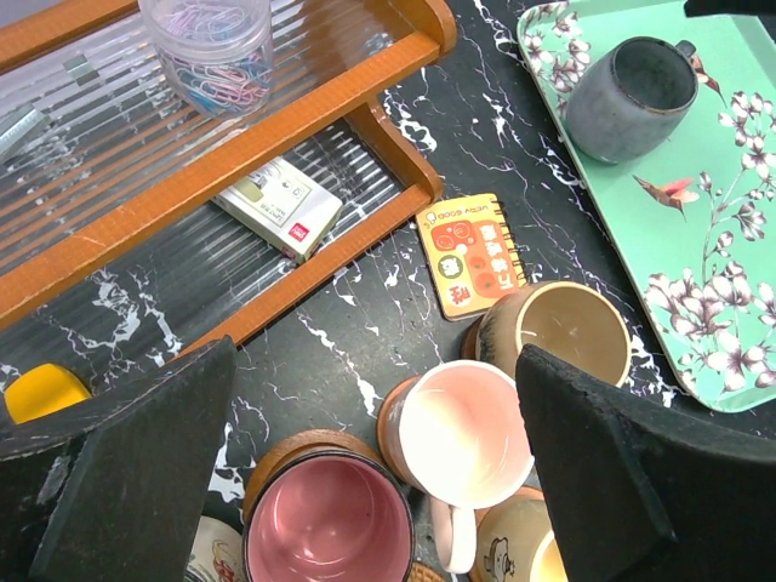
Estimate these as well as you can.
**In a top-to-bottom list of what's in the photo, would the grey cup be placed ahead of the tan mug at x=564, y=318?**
yes

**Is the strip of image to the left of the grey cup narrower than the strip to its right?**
no

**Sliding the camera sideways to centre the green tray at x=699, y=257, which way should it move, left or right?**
right

